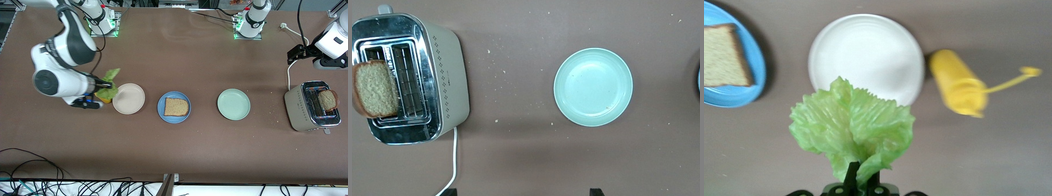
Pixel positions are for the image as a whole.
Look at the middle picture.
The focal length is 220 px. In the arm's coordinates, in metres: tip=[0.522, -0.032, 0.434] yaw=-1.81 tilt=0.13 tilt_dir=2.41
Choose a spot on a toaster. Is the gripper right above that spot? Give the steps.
Toaster: at (447, 76)
Spot straight below the gripper: (544, 98)
Offset right in the image: about -0.200 m
Offset up in the image: about 0.069 m
Image right, in the arm's axes = (cos(yaw), sin(yaw)) = (cos(-1.81), sin(-1.81)) = (-0.237, -0.972)
Image up, in the arm's axes = (-sin(yaw), cos(yaw)) = (0.972, -0.237)
Move = offset right * image right + offset up * image up = -0.200 * (-0.237, -0.972) + 0.069 * (0.972, -0.237) = (0.114, 0.178) m
Target = tip + move = (0.522, -0.032) + (0.114, 0.178) = (0.636, 0.146) m
Length of the move = sqrt(0.114^2 + 0.178^2) = 0.211 m
Lined up (within 0.02 m)? 0.211 >= 0.02, so no
